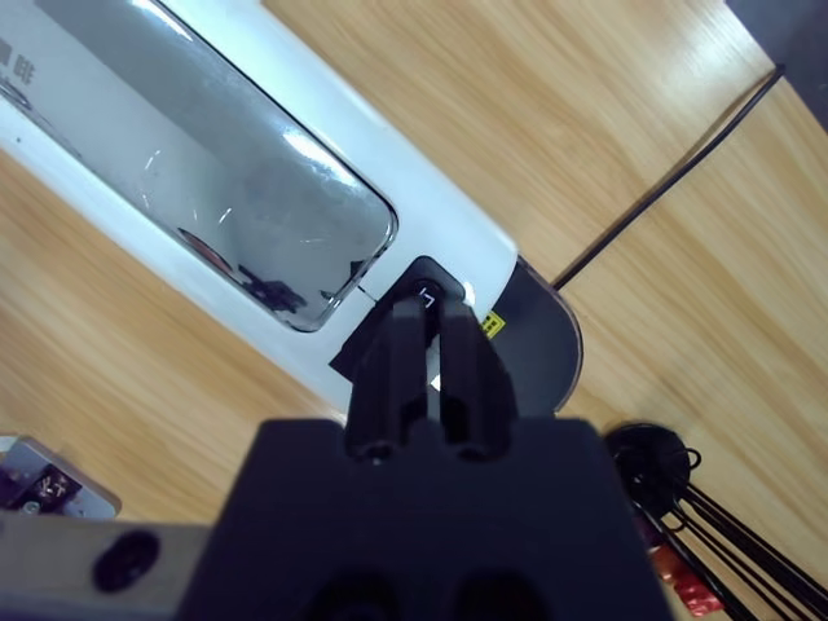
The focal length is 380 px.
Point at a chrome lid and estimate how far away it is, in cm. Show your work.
Location: (247, 215)
Edge pixels: (129, 202), (238, 70)
Span in pixels = √((238 − 129)² + (202 − 70)²) = 171 px
Actual span ≈ 5.1 cm
Distance from the camera = focal length × actual span / span in pixels = 380 × 5.1 / 171 = 11.3 cm
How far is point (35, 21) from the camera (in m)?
0.105
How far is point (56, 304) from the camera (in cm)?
32.1
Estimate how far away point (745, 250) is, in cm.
35.4
